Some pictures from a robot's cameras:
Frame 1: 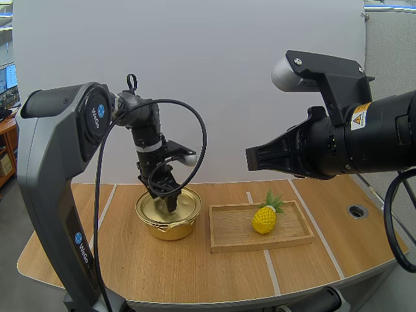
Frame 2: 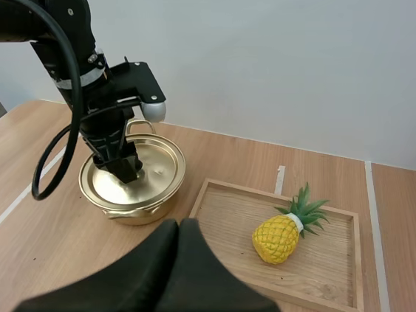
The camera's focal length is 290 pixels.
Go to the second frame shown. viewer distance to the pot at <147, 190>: 44.0 cm
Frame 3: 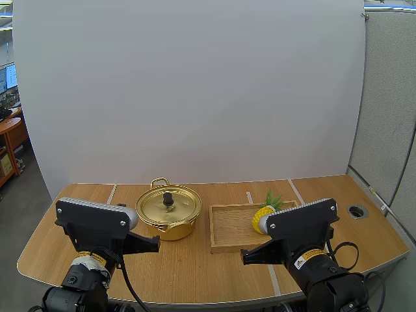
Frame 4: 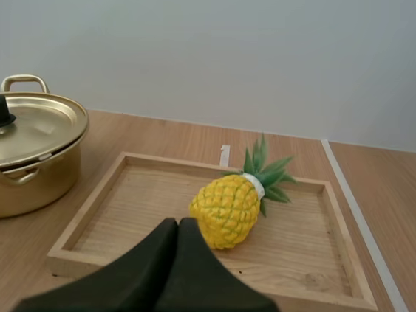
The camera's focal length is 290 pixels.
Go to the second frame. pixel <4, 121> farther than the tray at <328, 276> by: 28.3 cm
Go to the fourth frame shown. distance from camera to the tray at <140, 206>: 30.6 cm
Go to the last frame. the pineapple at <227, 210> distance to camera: 23.8 cm
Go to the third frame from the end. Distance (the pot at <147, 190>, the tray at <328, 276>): 29.3 cm
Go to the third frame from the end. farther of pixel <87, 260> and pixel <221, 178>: Pixel <221, 178>
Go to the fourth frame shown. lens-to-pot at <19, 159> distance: 24.5 cm
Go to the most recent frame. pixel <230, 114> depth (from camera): 47.8 cm
